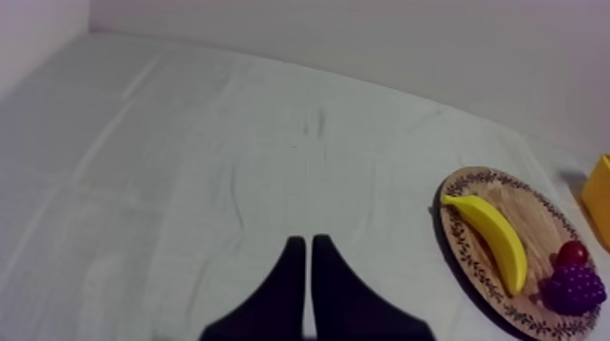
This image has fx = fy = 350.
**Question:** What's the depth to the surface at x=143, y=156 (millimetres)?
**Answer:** 386 mm, roughly.

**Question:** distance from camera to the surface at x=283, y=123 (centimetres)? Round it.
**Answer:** 50 cm.

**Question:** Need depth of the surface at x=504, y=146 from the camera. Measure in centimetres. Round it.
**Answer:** Looks like 63 cm.

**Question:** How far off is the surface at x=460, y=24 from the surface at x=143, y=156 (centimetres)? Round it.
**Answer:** About 60 cm, straight-line.

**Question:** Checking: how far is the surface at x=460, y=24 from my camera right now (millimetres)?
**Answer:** About 590 mm from the camera.

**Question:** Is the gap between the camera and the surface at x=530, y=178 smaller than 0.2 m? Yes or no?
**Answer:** no

